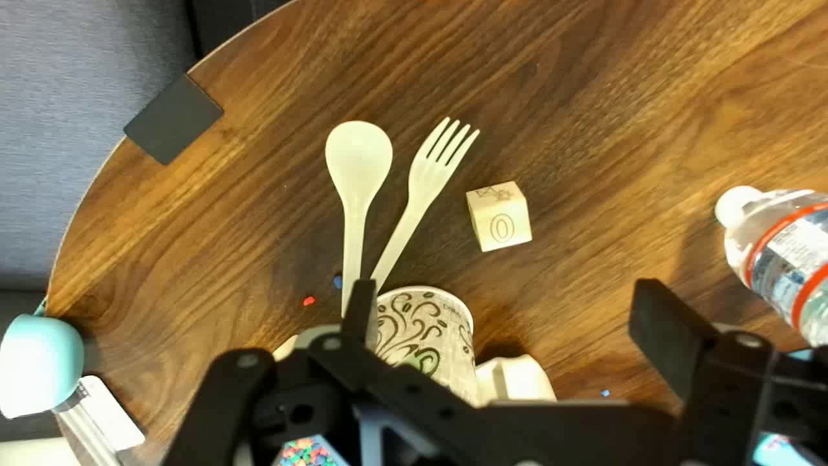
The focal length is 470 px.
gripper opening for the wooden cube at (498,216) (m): 0.03
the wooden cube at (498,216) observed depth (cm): 27
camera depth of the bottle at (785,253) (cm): 23
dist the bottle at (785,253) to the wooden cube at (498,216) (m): 0.14
